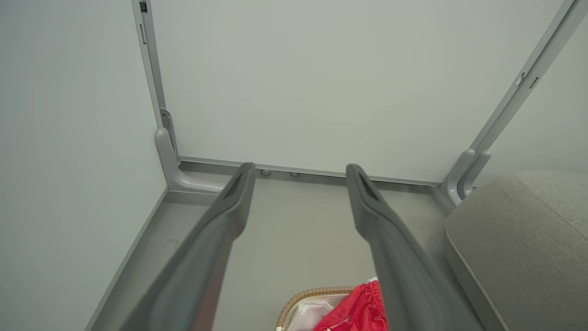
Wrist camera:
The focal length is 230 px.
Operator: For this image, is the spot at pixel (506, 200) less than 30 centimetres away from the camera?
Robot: No
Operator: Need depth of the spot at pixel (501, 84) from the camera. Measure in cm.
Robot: It's about 61.0 centimetres away.
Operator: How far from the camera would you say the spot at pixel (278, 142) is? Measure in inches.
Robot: I'd say 27.3 inches.
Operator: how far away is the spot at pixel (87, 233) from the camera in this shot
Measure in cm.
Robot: It's 32.5 centimetres away.
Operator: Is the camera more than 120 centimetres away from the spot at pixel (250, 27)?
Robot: No
